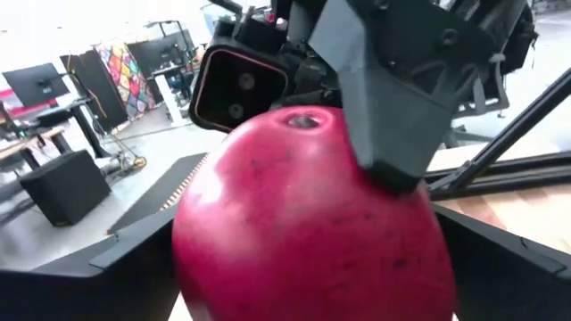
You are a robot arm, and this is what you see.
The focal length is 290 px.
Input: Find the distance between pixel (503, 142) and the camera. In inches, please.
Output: 18.0 in
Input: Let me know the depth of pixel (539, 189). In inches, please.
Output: 18.9 in
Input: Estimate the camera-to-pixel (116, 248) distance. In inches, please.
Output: 2.6 in
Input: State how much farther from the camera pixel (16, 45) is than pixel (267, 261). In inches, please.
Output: 153.6 in
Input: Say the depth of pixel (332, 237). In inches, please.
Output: 2.5 in
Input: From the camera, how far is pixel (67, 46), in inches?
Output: 175.1 in
